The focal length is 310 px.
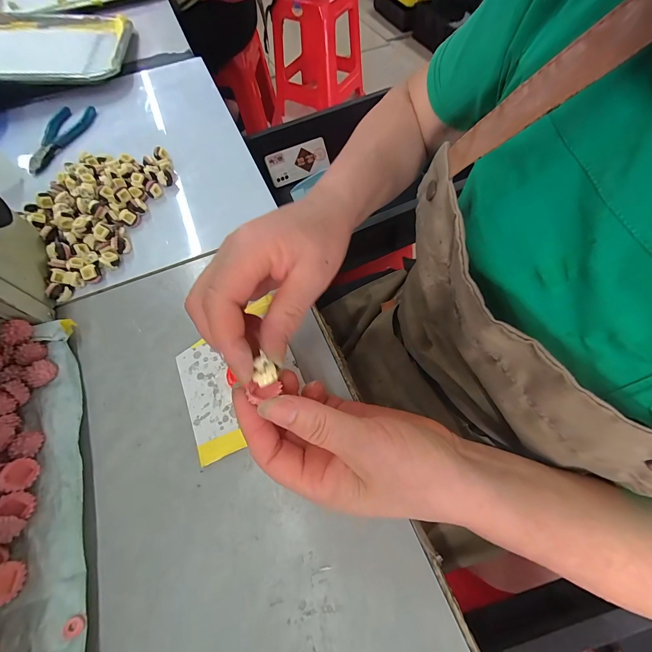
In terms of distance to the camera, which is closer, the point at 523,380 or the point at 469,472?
the point at 469,472

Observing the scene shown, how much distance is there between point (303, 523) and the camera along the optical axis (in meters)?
0.202

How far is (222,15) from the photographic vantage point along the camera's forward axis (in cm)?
89.3

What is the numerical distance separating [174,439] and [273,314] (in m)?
0.134

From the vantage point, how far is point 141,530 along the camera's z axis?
0.202 m

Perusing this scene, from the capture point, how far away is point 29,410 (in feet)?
0.747

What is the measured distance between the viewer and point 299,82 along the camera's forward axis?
64.36 inches

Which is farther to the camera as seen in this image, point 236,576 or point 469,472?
point 236,576

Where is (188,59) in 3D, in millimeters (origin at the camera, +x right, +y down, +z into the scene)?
(-213, -413, 475)

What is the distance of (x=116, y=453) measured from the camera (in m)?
0.224

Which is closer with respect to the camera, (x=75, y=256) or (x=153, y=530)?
(x=153, y=530)

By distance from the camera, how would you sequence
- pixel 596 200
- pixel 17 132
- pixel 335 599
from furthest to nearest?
pixel 17 132 > pixel 335 599 > pixel 596 200

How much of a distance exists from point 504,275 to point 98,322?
332 millimetres

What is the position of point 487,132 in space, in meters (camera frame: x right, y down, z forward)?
(0.089, -0.107, 0.170)

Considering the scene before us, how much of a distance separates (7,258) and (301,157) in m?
0.694

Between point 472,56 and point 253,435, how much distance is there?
0.307m

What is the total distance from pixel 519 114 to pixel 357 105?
29.71 inches

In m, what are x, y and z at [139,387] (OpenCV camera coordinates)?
(-0.150, 0.049, 0.247)

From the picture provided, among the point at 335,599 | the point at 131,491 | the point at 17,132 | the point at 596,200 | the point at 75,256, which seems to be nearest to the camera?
the point at 596,200

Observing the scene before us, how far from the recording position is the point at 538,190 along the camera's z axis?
0.591 ft

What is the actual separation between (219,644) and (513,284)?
28.5 centimetres

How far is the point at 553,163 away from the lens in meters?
0.170

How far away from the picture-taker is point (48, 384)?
0.235 meters
